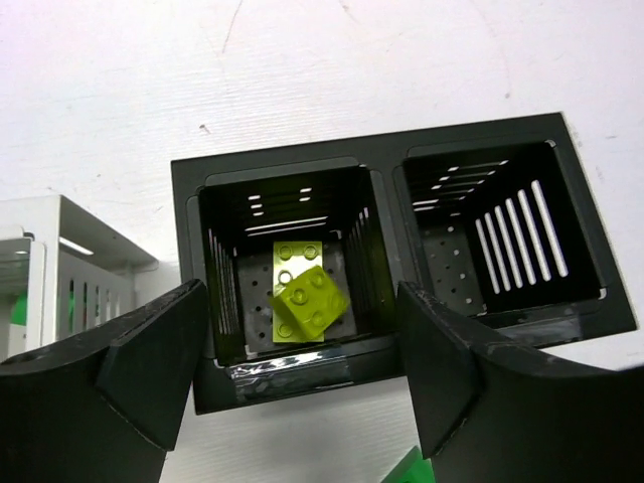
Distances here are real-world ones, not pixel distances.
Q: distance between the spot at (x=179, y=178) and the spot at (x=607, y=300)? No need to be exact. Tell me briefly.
Best guess: 0.19 m.
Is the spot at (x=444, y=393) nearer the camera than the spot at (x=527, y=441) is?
no
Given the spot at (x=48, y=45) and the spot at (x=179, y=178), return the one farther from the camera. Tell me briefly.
I'd go with the spot at (x=48, y=45).
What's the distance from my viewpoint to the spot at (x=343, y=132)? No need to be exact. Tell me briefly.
It's 0.33 m away.
